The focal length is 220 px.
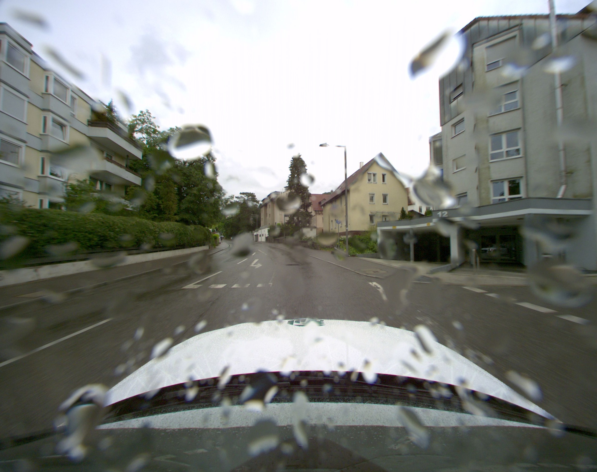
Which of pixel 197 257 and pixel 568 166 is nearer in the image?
pixel 568 166

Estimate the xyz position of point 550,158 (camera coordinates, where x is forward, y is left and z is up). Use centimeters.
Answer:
(1129, -1255, 378)

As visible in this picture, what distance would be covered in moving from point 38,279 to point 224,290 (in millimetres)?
6563

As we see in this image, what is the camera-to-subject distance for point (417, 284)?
660cm

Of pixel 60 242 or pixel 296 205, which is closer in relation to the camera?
pixel 60 242

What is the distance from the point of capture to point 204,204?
2530 centimetres

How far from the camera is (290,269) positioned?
10.5m

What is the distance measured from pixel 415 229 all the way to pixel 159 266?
17.6 metres

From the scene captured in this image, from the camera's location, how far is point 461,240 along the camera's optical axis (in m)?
13.9

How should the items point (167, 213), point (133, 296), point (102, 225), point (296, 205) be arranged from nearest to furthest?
point (133, 296) → point (102, 225) → point (167, 213) → point (296, 205)

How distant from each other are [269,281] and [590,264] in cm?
1411

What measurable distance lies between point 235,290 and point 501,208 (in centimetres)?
1230

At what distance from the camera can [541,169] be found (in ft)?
38.3

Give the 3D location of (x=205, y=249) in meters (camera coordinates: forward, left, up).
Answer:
(25.31, 11.03, -1.63)

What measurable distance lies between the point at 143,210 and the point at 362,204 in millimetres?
24184

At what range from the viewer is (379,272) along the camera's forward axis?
8.71m

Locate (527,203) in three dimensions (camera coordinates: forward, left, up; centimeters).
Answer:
(944, -951, 130)

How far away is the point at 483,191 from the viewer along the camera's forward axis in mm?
13277

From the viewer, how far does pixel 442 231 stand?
20895mm

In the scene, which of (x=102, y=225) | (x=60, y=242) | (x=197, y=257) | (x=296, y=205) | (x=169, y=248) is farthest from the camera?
(x=296, y=205)

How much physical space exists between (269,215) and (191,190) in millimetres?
43305

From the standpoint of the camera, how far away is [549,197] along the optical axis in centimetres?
946

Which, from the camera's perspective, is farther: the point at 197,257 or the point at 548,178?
the point at 197,257
